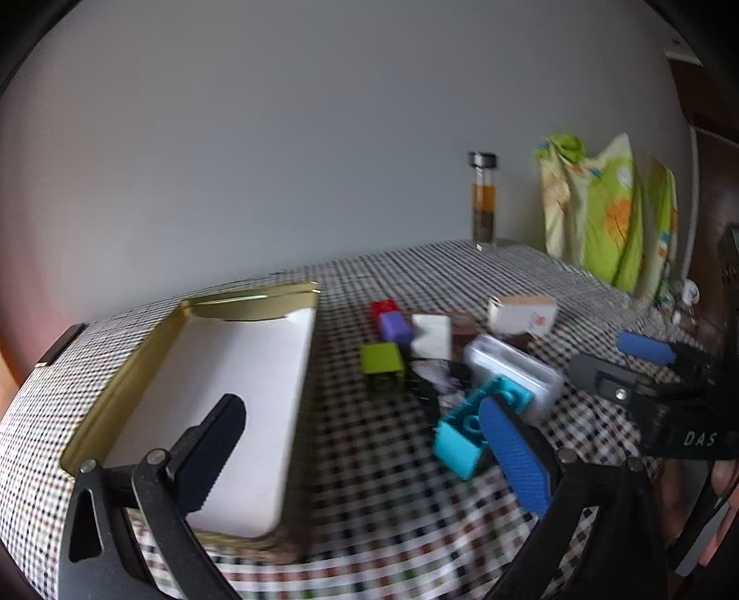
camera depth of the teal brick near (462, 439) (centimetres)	14.4
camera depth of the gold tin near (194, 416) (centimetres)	20.4
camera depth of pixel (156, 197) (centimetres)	41.5
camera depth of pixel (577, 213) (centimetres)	58.8
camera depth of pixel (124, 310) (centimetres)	47.9
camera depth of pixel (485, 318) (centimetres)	30.9
